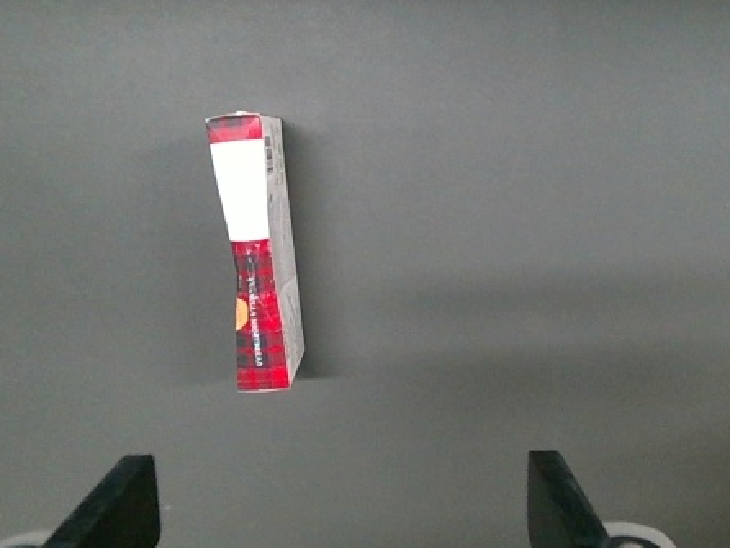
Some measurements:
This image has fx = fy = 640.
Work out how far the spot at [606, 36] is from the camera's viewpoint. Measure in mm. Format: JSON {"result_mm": 492}
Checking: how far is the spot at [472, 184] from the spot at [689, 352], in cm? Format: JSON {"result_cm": 24.4}
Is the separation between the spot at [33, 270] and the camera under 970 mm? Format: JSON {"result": true}
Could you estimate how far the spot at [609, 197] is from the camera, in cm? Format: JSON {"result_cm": 52.0}
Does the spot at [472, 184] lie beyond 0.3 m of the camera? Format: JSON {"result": true}
